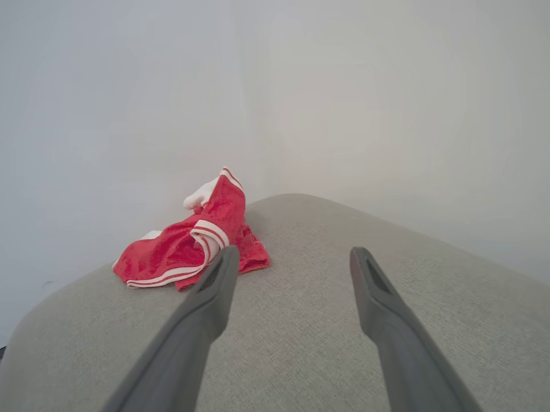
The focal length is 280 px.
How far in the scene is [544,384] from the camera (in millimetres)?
189

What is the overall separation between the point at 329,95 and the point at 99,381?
0.625m

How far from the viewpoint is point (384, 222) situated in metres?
0.430

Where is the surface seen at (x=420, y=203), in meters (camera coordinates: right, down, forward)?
(0.280, -0.005, 0.531)

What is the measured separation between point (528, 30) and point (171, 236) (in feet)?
1.703

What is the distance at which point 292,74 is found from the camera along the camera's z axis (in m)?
0.718

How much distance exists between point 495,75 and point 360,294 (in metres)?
0.443

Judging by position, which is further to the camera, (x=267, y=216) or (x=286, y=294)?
(x=267, y=216)

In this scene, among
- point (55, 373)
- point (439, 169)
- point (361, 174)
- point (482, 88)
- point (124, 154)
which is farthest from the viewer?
point (124, 154)

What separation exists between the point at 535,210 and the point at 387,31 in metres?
0.366

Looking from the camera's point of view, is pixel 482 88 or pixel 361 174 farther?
pixel 361 174

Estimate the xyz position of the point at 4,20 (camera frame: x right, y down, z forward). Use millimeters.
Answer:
(-600, -412, 616)

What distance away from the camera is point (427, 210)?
0.523 metres

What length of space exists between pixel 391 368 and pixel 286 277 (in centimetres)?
27.5

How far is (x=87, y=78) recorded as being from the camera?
2.409ft

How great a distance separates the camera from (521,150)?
368mm

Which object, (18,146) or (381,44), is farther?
(18,146)

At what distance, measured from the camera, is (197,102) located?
2.974ft

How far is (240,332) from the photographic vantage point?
0.277m

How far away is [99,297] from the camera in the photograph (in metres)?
0.373

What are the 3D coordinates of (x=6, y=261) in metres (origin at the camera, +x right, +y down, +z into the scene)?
(-0.711, 0.148, 0.757)

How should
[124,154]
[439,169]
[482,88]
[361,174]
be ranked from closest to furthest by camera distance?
[482,88] < [439,169] < [361,174] < [124,154]

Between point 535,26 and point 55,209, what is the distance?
1.054 metres
